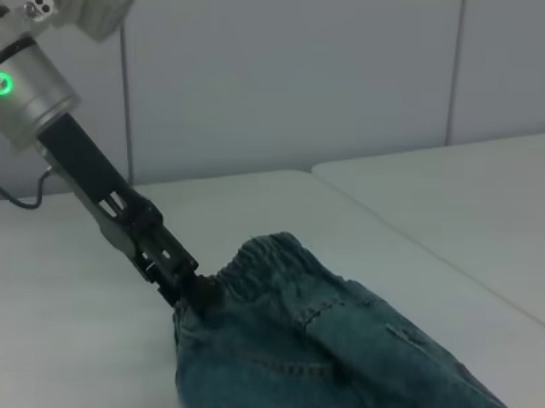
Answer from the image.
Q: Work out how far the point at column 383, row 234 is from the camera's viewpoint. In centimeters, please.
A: 69.9cm
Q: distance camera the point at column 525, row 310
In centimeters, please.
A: 57.1cm
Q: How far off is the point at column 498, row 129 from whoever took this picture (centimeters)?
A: 94.4cm
